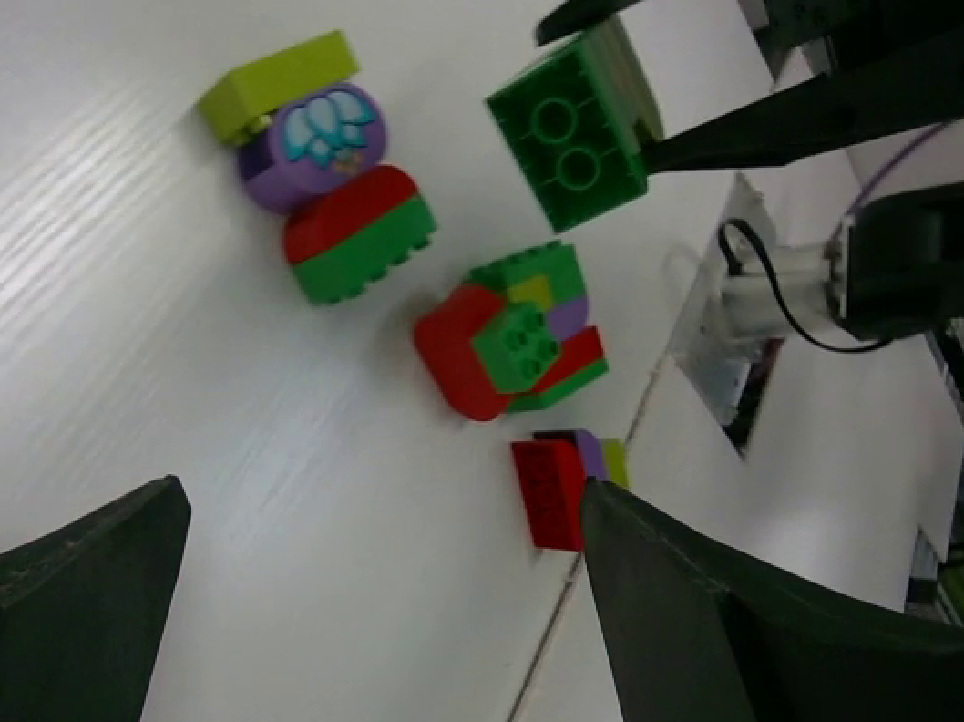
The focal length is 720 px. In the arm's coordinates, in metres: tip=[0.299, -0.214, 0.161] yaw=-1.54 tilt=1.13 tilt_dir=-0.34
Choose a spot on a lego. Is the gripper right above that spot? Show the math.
Lego: at (235, 106)
Where the gripper would land: (148, 501)
Gap right in the picture ≈ 0.019 m
Gap up in the picture ≈ 0.153 m
Picture right, in the arm's axes = (cos(yaw), sin(yaw)) = (cos(-1.54), sin(-1.54)) = (0.031, -1.000)
Picture up, in the arm's axes = (-sin(yaw), cos(yaw)) = (1.000, 0.031)
Move = gap right × picture right + gap up × picture up = 0.019 × (0.031, -1.000) + 0.153 × (1.000, 0.031) = (0.154, -0.014) m
New position = tip + move = (0.299, -0.214) + (0.154, -0.014) = (0.453, -0.228) m
Length of the move = √(0.154² + (-0.014)²) = 0.155 m
Lined up (within 0.02 m)? 0.155 ≥ 0.02, so no
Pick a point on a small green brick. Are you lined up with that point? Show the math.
Small green brick: at (516, 347)
Where the gripper would land: (148, 501)
Gap right in the picture ≈ 0.143 m
Gap up in the picture ≈ 0.068 m
Picture right, in the arm's axes = (cos(yaw), sin(yaw)) = (cos(-1.54), sin(-1.54)) = (0.031, -1.000)
Picture up, in the arm's axes = (-sin(yaw), cos(yaw)) = (1.000, 0.031)
Move = gap right × picture right + gap up × picture up = 0.143 × (0.031, -1.000) + 0.068 × (1.000, 0.031) = (0.072, -0.141) m
New position = tip + move = (0.299, -0.214) + (0.072, -0.141) = (0.371, -0.355) m
Length of the move = √(0.072² + (-0.141)²) = 0.158 m
Lined up (within 0.02 m)? 0.158 ≥ 0.02, so no
